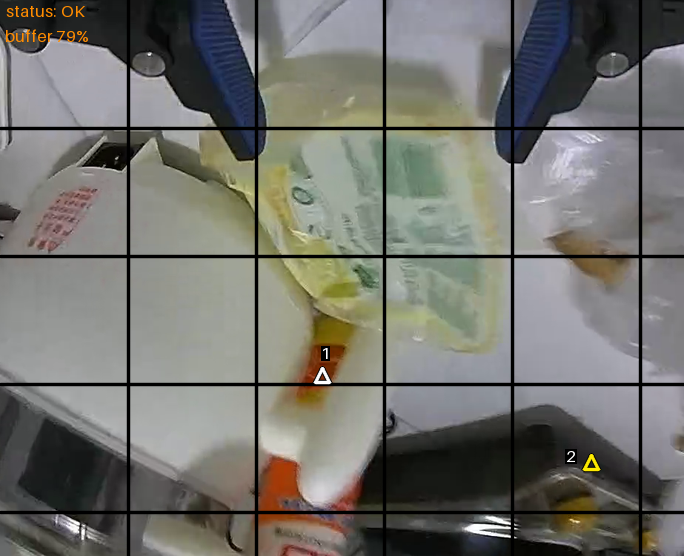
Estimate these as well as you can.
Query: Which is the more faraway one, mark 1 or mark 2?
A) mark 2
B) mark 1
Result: A
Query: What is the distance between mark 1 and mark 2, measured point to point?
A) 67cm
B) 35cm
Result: B
